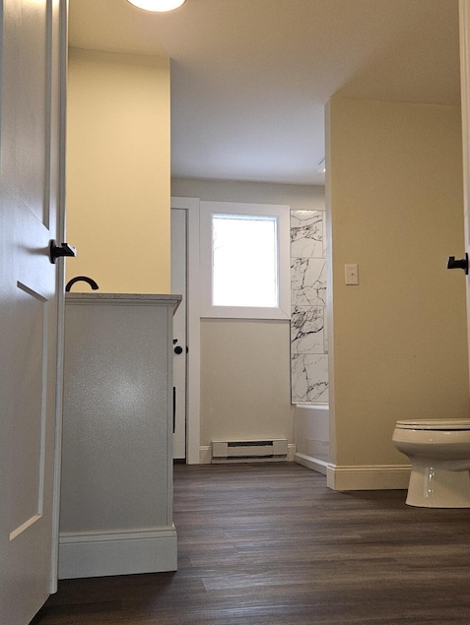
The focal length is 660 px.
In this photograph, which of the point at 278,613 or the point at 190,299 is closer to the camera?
the point at 278,613

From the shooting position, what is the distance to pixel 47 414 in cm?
170

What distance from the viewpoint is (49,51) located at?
5.70 feet

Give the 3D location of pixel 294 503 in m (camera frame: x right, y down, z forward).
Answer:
(0.31, 0.99, 3.36)

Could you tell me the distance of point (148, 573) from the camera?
2035 millimetres

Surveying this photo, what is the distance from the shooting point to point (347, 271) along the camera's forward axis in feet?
13.2

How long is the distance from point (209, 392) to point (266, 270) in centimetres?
121

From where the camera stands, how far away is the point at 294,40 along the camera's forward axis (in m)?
3.56

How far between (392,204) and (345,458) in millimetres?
1602

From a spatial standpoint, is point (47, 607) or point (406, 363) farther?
point (406, 363)

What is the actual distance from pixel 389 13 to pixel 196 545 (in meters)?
2.66

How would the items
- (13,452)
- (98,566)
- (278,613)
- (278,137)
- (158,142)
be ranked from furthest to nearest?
(278,137)
(158,142)
(98,566)
(278,613)
(13,452)

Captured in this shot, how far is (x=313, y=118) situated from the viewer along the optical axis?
4546 millimetres

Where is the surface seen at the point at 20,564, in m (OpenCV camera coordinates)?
(-0.46, 0.55, 1.42)

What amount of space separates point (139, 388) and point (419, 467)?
1836 mm

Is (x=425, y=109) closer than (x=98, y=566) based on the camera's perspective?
No

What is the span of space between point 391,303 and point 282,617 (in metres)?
2.71

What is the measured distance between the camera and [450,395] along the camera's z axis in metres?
4.01

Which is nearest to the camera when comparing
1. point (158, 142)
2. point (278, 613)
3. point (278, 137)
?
point (278, 613)

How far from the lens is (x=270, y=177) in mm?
5759

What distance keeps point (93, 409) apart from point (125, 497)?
0.97 ft

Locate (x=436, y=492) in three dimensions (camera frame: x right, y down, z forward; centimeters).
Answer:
(101, 90, 322)

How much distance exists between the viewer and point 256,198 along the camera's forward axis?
585 centimetres
